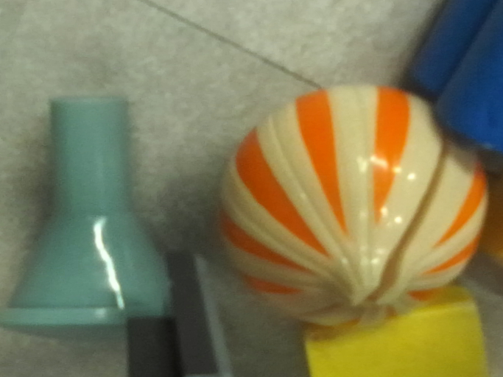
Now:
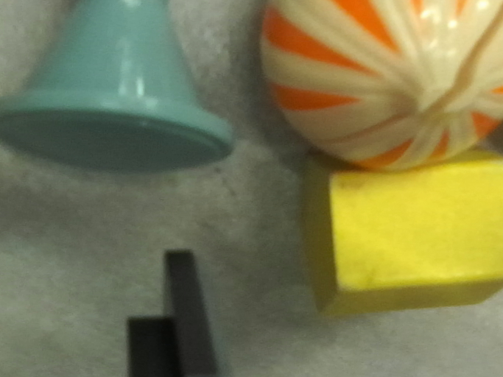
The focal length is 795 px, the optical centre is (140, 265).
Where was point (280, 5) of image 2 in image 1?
[226, 204]
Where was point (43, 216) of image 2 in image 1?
[63, 362]
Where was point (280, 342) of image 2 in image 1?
out of view
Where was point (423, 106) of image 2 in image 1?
[355, 302]
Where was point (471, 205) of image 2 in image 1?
[441, 347]
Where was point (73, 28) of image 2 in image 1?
[49, 241]
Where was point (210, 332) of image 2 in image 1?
on the gripper
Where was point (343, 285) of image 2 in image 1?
out of view
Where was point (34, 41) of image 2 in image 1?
[28, 228]
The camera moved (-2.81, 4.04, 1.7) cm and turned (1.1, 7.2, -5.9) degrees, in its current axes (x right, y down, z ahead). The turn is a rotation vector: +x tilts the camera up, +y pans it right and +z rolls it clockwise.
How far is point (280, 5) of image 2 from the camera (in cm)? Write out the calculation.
In image 1: (226, 204)
Lens distortion: small
With the camera's turn undone = (226, 204) rotated by (-1.1, -7.2, 5.9) degrees = (131, 224)
Parallax in y = 224 - 5 = 219 px
Pixels from centre = 224 - 265 = -41 px
Depth = (focal length · move down - pixels from centre · move ahead) / parallax = (795 · 4.04 - (-41) · 1.7) / 219 = (3211.8 - (-69.7)) / 219 = 3281.5 / 219 = 15.0 cm
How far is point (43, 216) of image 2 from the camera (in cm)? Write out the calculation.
In image 1: (63, 362)
Lens distortion: small
With the camera's turn undone = (63, 362) rotated by (-1.1, -7.2, 5.9) degrees = (-50, 366)
Parallax in y = 366 - 216 = 150 px
Pixels from centre = 366 - 265 = 101 px
Depth = (focal length · move down - pixels from centre · move ahead) / parallax = (795 · 4.04 - 101 · 1.7) / 150 = (3211.8 - 171.7) / 150 = 3040.1 / 150 = 20.3 cm
